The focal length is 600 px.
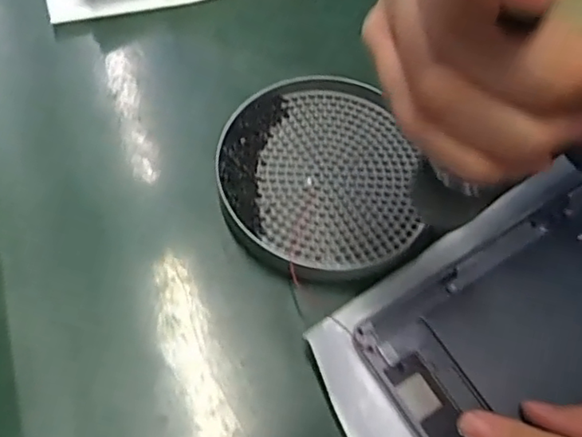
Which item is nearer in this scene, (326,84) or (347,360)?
(347,360)

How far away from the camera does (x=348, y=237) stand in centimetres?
30.4

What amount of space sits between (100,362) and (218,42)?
196 millimetres

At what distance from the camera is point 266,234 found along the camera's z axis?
0.30 meters

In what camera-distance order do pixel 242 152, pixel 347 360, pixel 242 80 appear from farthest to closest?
pixel 242 80 > pixel 242 152 > pixel 347 360

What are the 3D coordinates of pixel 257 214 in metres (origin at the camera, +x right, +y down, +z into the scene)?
(-0.017, -0.002, 0.304)

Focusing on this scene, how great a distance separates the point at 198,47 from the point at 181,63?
16 millimetres

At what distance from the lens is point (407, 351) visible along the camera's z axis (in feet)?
0.92

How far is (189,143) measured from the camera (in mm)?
339

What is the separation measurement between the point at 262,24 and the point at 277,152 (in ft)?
0.34

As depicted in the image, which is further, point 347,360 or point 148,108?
point 148,108

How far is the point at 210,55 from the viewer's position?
354mm

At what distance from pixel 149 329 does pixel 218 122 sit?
12.0 centimetres

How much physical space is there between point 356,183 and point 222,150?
73mm

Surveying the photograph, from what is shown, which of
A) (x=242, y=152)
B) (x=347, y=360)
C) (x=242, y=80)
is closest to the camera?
(x=347, y=360)

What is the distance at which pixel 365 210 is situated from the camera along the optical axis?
0.31m

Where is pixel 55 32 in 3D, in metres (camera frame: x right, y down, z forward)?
(-0.142, -0.112, 0.355)

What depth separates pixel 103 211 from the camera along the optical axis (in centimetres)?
32.7

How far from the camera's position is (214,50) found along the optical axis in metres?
0.36

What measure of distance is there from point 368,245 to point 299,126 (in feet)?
0.26

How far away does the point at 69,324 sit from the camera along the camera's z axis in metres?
0.31

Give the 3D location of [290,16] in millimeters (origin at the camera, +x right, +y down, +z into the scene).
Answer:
(0, -131, 383)

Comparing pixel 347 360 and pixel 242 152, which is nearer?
pixel 347 360
